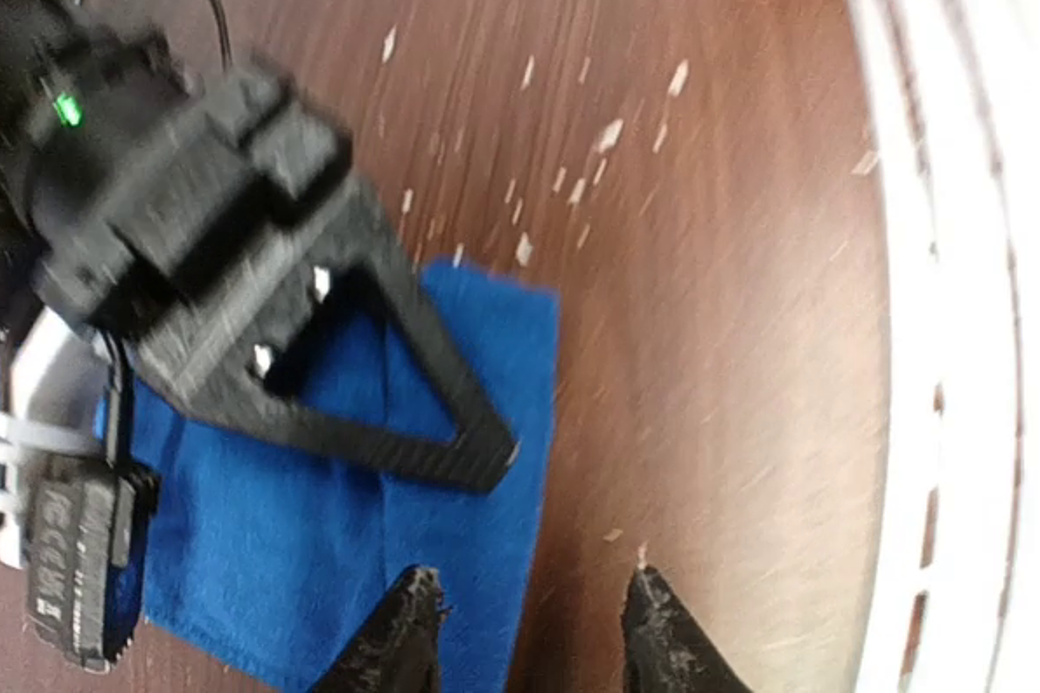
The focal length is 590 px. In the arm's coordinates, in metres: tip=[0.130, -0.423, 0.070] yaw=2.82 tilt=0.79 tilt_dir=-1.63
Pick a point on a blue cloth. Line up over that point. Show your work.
Blue cloth: pixel (276, 548)
Spot straight below the gripper: (585, 557)
Offset right in the image: about -0.094 m
Offset up in the image: about -0.004 m
Image right, in the arm's axes = (cos(yaw), sin(yaw)) = (cos(2.82), sin(2.82)) = (-0.949, 0.316)
Image up, in the arm's axes = (-sin(yaw), cos(yaw)) = (-0.316, -0.949)
Move = offset right * image right + offset up * image up = -0.094 * (-0.949, 0.316) + (-0.004) * (-0.316, -0.949) = (0.090, -0.026) m
New position = tip + move = (0.130, -0.423) + (0.090, -0.026) = (0.220, -0.449) m
Distance to move = sqrt(0.090^2 + (-0.026)^2) = 0.094 m
Already lined up (within 0.02 m)? 0.094 >= 0.02, so no
